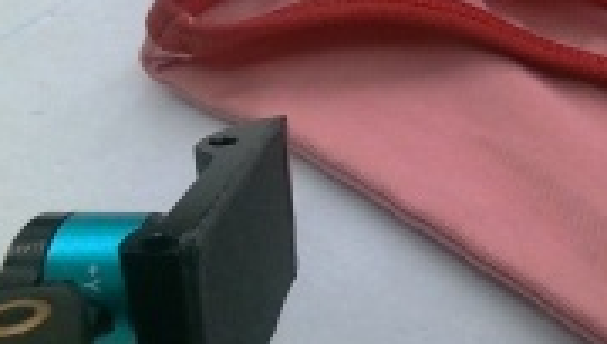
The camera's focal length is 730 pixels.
Question: Range to point [200, 342]? (in meters)
Answer: Approx. 0.077 metres.

Question: If I'm looking through this camera, how far away is point [450, 126]? (in meters)
Answer: Approx. 0.154 metres.

Question: Let me know the depth of point [322, 28]. (in meters)
Answer: Approx. 0.167 metres.

Question: How much distance separates the camera from point [460, 86]? (in meters)
Answer: Approx. 0.158 metres.

